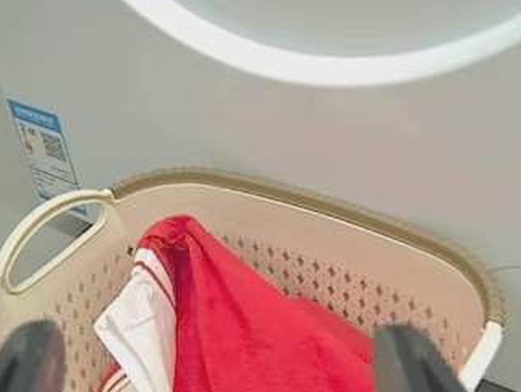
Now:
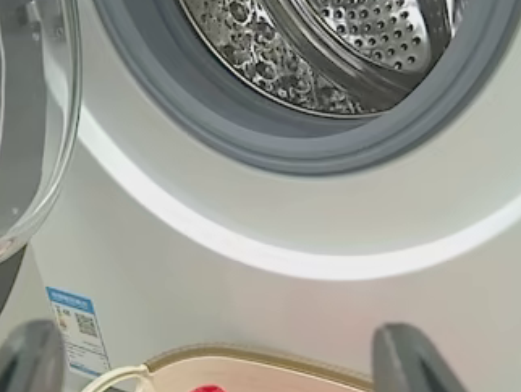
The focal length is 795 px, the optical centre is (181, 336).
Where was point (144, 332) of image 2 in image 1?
[113, 154]
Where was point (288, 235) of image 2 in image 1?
[283, 26]
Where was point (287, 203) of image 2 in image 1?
out of view
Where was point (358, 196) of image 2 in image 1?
out of view
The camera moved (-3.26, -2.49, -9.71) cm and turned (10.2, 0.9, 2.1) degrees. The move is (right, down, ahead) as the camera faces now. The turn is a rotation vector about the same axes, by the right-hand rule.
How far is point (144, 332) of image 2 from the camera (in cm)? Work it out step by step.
In image 1: (113, 154)
Lens distortion: small
With the camera's turn undone = (113, 154) rotated by (-10.2, -0.9, -2.1) degrees = (98, 301)
Disparity in x = 98 - 144 = -46 px
Pixels from centre = 98 - 181 = -83 px
Depth = (focal length × move right - pixels from centre × move ahead) / disparity = (795 × (-3.26) - (-83) × (-9.71)) / (-46) = (-2591.7 - 805.93) / (-46) = -3397.63 / (-46) = 73.9 cm
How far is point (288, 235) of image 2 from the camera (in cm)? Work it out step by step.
In image 1: (283, 26)
Lens distortion: small
With the camera's turn undone = (283, 26) rotated by (-10.2, -0.9, -2.1) degrees = (257, 177)
Disparity in y = 177 - 235 = -58 px
Pixels from centre = 177 - 336 = -159 px
Depth = (focal length × move down - pixels from centre × move ahead) / disparity = (795 × (-2.49) - (-159) × (-9.71)) / (-58) = (-1979.55 - 1543.89) / (-58) = -3523.44 / (-58) = 60.7 cm
